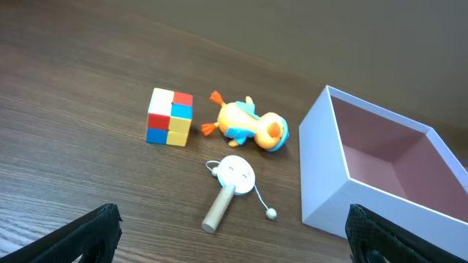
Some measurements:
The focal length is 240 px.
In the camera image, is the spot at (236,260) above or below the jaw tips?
below
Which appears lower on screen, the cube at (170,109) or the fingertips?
the fingertips
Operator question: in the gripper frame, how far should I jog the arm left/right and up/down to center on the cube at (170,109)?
left 0.074 m and down 0.026 m
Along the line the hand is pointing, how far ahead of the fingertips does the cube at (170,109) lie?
about 0.189 m
